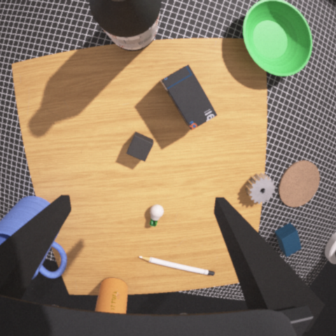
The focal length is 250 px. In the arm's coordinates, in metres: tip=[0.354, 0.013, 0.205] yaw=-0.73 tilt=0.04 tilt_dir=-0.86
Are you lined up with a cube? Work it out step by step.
Cube: at (140, 146)
Going straight down, the gripper lands at: (145, 135)
Offset right in the picture: about -0.006 m
Offset up in the picture: about -0.010 m
Picture right, in the arm's axes = (cos(yaw), sin(yaw)) = (cos(-0.73), sin(-0.73)) = (0.745, -0.667)
Picture up, in the arm's axes = (-sin(yaw), cos(yaw)) = (0.667, 0.745)
Move = offset right * picture right + offset up * picture up = -0.006 * (0.745, -0.667) + (-0.010) * (0.667, 0.745) = (-0.011, -0.003) m
New position = tip + move = (0.354, 0.013) + (-0.011, -0.003) = (0.343, 0.010) m
Length of the move = sqrt((-0.011)^2 + (-0.003)^2) = 0.011 m
Lined up (within 0.02 m)? 0.011 < 0.02, so yes
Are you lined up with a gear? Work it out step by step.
Gear: at (260, 187)
Going straight down, the gripper lands at: (145, 135)
Offset right in the picture: about 0.174 m
Offset up in the picture: about -0.075 m
Picture right, in the arm's axes = (cos(yaw), sin(yaw)) = (cos(-0.73), sin(-0.73)) = (0.745, -0.667)
Picture up, in the arm's axes = (-sin(yaw), cos(yaw)) = (0.667, 0.745)
Move = offset right * picture right + offset up * picture up = 0.174 * (0.745, -0.667) + (-0.075) * (0.667, 0.745) = (0.080, -0.172) m
New position = tip + move = (0.354, 0.013) + (0.080, -0.172) = (0.434, -0.159) m
Length of the move = sqrt(0.080^2 + (-0.172)^2) = 0.190 m
Lined up (within 0.02 m)? 0.190 >= 0.02, so no
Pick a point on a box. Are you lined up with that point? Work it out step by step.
Box: at (188, 97)
Going straight down, the gripper lands at: (145, 135)
Offset right in the picture: about 0.053 m
Offset up in the picture: about 0.057 m
Picture right, in the arm's axes = (cos(yaw), sin(yaw)) = (cos(-0.73), sin(-0.73)) = (0.745, -0.667)
Picture up, in the arm's axes = (-sin(yaw), cos(yaw)) = (0.667, 0.745)
Move = offset right * picture right + offset up * picture up = 0.053 * (0.745, -0.667) + 0.057 * (0.667, 0.745) = (0.078, 0.007) m
New position = tip + move = (0.354, 0.013) + (0.078, 0.007) = (0.432, 0.020) m
Length of the move = sqrt(0.078^2 + 0.007^2) = 0.078 m
Lined up (within 0.02 m)? 0.078 >= 0.02, so no
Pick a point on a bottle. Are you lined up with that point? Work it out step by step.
Bottle: at (128, 21)
Going straight down, the gripper lands at: (145, 135)
Offset right in the picture: about -0.011 m
Offset up in the picture: about 0.125 m
Picture right, in the arm's axes = (cos(yaw), sin(yaw)) = (cos(-0.73), sin(-0.73)) = (0.745, -0.667)
Picture up, in the arm's axes = (-sin(yaw), cos(yaw)) = (0.667, 0.745)
Move = offset right * picture right + offset up * picture up = -0.011 * (0.745, -0.667) + 0.125 * (0.667, 0.745) = (0.075, 0.100) m
New position = tip + move = (0.354, 0.013) + (0.075, 0.100) = (0.429, 0.113) m
Length of the move = sqrt(0.075^2 + 0.100^2) = 0.125 m
Lined up (within 0.02 m)? 0.125 >= 0.02, so no
